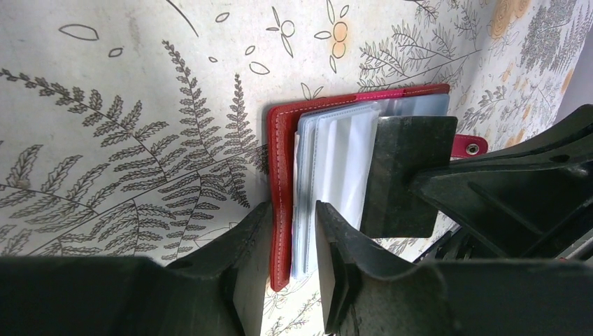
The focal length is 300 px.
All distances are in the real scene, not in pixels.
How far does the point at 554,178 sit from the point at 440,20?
4.64 inches

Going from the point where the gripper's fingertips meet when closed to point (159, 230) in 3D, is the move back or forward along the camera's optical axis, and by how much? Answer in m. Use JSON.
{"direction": "back", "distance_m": 0.031}

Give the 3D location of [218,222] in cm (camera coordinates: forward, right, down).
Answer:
(13.6, -3.6, 2.3)

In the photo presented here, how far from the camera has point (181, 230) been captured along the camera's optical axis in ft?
0.41

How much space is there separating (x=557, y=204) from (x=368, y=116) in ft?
0.40

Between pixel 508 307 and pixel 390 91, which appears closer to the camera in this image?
pixel 508 307

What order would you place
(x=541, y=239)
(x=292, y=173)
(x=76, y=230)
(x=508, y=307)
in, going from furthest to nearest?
(x=541, y=239) > (x=292, y=173) > (x=76, y=230) > (x=508, y=307)

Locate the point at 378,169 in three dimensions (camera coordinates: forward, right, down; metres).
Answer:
(0.186, 0.050, -0.001)

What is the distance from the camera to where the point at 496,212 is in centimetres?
18.4

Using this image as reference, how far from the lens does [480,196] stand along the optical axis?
183mm

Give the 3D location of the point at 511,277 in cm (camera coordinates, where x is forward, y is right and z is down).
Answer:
(3.2, 2.3, 1.1)

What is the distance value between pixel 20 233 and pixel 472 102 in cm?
31.5

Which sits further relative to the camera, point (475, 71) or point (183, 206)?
point (475, 71)

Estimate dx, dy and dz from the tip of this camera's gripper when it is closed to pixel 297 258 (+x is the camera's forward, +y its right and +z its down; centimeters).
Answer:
(1.4, 0.2, 2.9)

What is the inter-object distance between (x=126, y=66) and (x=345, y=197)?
4.95 inches

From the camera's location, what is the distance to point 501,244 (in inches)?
7.23

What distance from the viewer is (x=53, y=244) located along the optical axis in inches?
3.79

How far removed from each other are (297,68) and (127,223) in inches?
3.68

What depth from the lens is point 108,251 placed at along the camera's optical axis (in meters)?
0.11

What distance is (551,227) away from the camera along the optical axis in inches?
6.69

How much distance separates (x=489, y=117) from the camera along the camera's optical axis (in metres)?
0.32

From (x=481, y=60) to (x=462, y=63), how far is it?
0.04 metres

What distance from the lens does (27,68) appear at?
78 millimetres

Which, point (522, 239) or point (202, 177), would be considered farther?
point (522, 239)

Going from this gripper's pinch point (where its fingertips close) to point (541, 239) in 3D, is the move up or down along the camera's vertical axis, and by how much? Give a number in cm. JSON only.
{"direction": "down", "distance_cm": 2.1}

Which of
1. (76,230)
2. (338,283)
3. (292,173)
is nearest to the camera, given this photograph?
(338,283)

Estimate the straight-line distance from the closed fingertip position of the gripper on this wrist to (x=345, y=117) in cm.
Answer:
5.3
